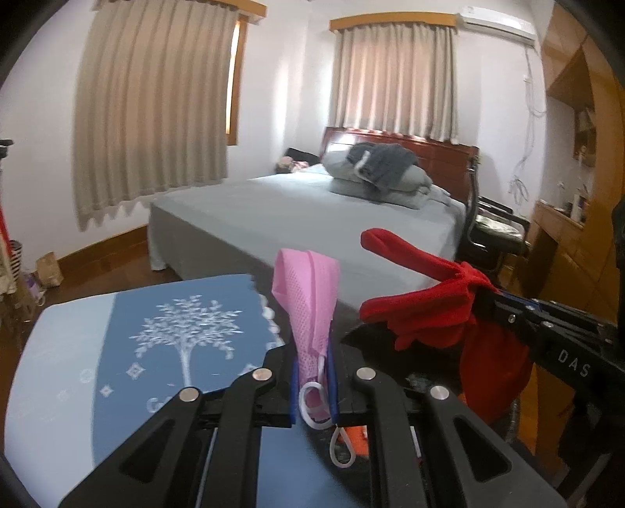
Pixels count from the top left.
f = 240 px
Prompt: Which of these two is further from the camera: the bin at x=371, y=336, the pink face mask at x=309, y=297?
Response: the bin

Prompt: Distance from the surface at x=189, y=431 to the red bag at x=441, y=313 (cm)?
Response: about 15.6 cm

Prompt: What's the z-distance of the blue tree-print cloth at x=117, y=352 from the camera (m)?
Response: about 0.282 m

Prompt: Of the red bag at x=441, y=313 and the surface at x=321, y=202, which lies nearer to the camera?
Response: the red bag at x=441, y=313

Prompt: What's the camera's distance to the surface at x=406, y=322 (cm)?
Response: about 16.3 cm

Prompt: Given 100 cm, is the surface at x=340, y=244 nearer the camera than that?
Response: yes

